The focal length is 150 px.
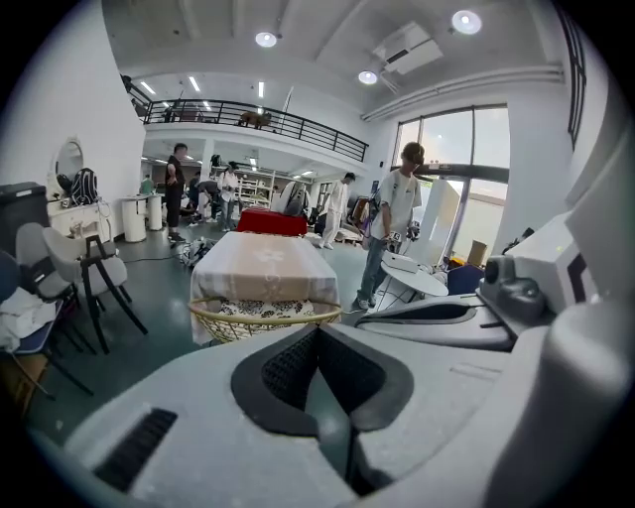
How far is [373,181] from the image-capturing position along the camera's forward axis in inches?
188.21

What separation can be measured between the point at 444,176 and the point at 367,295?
12.211 feet

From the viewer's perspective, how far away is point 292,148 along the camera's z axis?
399.2cm

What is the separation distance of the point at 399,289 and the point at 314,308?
2.041 metres

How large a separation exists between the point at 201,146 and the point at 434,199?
19.628ft

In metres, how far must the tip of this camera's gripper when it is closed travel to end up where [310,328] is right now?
0.019

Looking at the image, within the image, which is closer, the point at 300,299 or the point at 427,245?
the point at 300,299

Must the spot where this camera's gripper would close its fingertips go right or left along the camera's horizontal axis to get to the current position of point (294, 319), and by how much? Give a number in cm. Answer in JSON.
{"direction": "left", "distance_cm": 5.7}

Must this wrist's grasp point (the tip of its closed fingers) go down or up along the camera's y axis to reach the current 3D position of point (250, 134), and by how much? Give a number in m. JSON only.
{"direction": "up", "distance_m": 3.292}

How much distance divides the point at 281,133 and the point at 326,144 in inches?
62.41

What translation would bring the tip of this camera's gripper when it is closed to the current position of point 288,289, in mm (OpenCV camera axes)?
(-133, 114, 519)

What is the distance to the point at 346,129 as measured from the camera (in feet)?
14.780

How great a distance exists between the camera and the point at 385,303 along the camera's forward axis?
1755 mm

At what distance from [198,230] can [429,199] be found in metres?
4.635

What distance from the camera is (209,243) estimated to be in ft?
5.682

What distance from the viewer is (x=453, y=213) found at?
8.075 ft

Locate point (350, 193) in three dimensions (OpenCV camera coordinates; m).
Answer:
(1.314, -2.229, 5.592)

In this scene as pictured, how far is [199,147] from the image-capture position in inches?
127.52

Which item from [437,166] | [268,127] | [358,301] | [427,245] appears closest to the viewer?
[358,301]

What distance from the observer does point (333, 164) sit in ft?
15.182

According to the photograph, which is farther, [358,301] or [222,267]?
[358,301]

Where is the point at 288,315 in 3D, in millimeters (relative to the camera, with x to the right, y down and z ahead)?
(-132, 294, 644)

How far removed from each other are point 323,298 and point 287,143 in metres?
4.761

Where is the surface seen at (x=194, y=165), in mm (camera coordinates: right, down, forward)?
(-3915, -2743, 3611)

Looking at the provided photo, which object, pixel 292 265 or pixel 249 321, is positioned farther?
pixel 292 265

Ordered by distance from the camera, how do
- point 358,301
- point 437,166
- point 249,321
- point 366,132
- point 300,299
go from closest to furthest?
point 249,321 → point 300,299 → point 358,301 → point 437,166 → point 366,132

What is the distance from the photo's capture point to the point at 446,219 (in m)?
2.398
